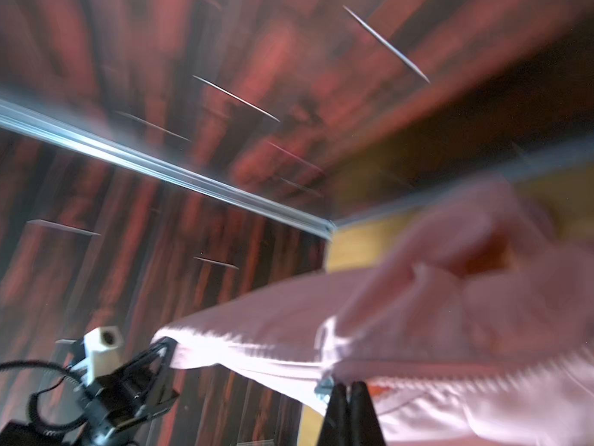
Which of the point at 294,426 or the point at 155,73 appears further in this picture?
the point at 294,426

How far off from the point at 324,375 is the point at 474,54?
1.162 ft

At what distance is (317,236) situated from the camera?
1.068 m

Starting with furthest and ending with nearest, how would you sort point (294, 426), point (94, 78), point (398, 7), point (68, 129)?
point (294, 426) > point (68, 129) > point (94, 78) > point (398, 7)

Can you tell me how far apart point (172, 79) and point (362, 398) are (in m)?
0.516

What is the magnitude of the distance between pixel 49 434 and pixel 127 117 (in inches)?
19.38

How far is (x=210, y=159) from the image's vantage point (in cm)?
73.8

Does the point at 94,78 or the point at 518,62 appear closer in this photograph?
the point at 518,62

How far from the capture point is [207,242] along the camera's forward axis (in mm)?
899

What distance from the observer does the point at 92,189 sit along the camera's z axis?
80.8cm

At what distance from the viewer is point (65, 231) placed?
0.770 meters

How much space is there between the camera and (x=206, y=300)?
0.870 metres

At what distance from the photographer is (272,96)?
1.487ft

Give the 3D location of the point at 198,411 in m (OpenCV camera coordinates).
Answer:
(-0.256, 0.476, 0.814)

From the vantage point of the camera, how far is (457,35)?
28.8cm

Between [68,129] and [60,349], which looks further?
[68,129]

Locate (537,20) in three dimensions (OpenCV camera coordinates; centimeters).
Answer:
(23.5, -18.6, 25.2)

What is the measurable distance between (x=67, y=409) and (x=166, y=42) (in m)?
0.747

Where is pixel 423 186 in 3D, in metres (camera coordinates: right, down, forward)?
(0.287, -0.077, 0.612)

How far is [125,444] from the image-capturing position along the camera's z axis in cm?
38.4

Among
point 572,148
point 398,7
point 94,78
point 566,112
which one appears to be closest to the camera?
point 398,7

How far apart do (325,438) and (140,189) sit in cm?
89.5

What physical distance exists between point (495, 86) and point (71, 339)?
94.6 cm
